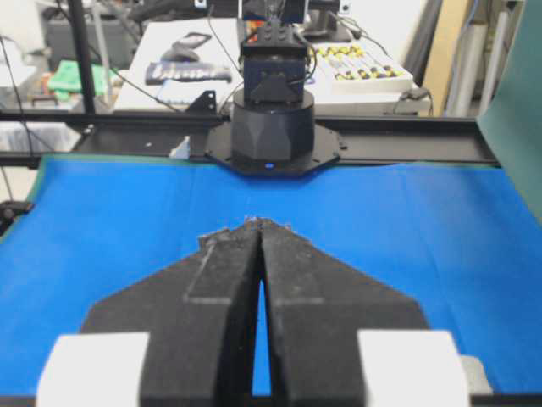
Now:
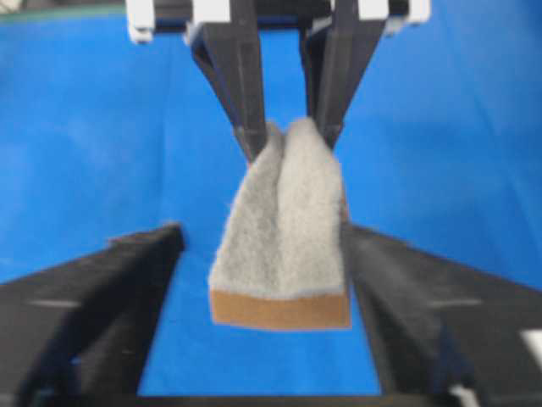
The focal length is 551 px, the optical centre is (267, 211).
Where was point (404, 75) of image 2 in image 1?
[372, 226]
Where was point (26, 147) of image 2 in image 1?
[67, 244]
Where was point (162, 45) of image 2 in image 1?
[184, 186]
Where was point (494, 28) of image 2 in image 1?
[442, 202]
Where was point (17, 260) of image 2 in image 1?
[49, 321]
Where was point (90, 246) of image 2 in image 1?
hidden
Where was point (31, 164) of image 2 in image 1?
[70, 256]
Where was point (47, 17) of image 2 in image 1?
[95, 158]
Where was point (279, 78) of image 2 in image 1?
[274, 218]
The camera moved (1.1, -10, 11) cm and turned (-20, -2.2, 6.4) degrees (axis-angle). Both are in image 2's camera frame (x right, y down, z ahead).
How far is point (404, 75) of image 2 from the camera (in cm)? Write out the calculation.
Same point in image 1: (372, 226)
Lens distortion: small
Without the rotation = (372, 226) rotated by (20, 2.2, -6.4) degrees = (391, 13)
Shift in y = 13 - 75 = -62 px
Pixels from centre = 13 - 211 = -198 px
Depth = (focal length · move down - pixels from centre · move ahead) / shift = (551 · (-10) - (-198) · 11) / (-62) = (-5510 - (-2178)) / (-62) = -3332 / (-62) = 53.7 cm
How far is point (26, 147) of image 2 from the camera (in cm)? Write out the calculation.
Same point in image 1: (67, 244)
Lens distortion: small
Without the rotation = (67, 244) rotated by (20, 2.2, -6.4) degrees = (78, 70)
Shift in y = 70 - 147 = -77 px
Pixels from centre = 70 - 211 = -141 px
Depth = (focal length · move down - pixels from centre · move ahead) / shift = (551 · (-10) - (-141) · 11) / (-77) = (-5510 - (-1551)) / (-77) = -3959 / (-77) = 51.4 cm
